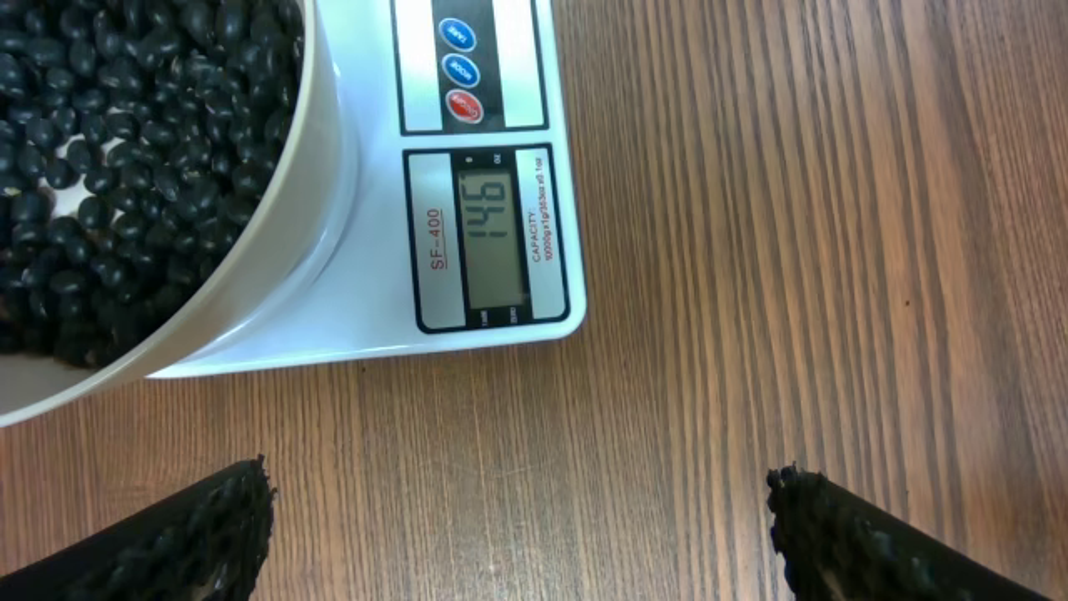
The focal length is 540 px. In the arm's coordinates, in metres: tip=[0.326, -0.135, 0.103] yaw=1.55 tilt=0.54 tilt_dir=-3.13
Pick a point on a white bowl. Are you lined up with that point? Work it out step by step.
White bowl: pixel (251, 281)
Spot straight below the gripper: (537, 412)
Error right in the image ≈ -0.067 m
Error up in the image ≈ 0.041 m
Image right, in the arm's axes = (cos(yaw), sin(yaw)) = (cos(1.55), sin(1.55)) = (0.021, 1.000)
Image up, in the arm's axes = (-sin(yaw), cos(yaw)) = (-1.000, 0.021)
Move = error right × image right + error up × image up = -0.067 × (0.021, 1.000) + 0.041 × (-1.000, 0.021) = (-0.042, -0.066) m
Goal = tip + move = (0.326, -0.135) + (-0.042, -0.066) = (0.284, -0.201) m
Length of the move = √((-0.042)² + (-0.066)²) = 0.078 m
Lined up (within 0.02 m)? 0.078 ≥ 0.02, so no
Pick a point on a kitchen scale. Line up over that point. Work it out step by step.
Kitchen scale: pixel (439, 269)
Spot straight below the gripper: (537, 412)
Error right in the image ≈ -0.036 m
Error up in the image ≈ 0.053 m
Image right, in the arm's axes = (cos(yaw), sin(yaw)) = (cos(1.55), sin(1.55)) = (0.021, 1.000)
Image up, in the arm's axes = (-sin(yaw), cos(yaw)) = (-1.000, 0.021)
Move = error right × image right + error up × image up = -0.036 × (0.021, 1.000) + 0.053 × (-1.000, 0.021) = (-0.054, -0.035) m
Goal = tip + move = (0.326, -0.135) + (-0.054, -0.035) = (0.272, -0.170) m
Length of the move = √((-0.054)² + (-0.035)²) = 0.064 m
Already lined up (within 0.02 m)? 0.064 ≥ 0.02, so no
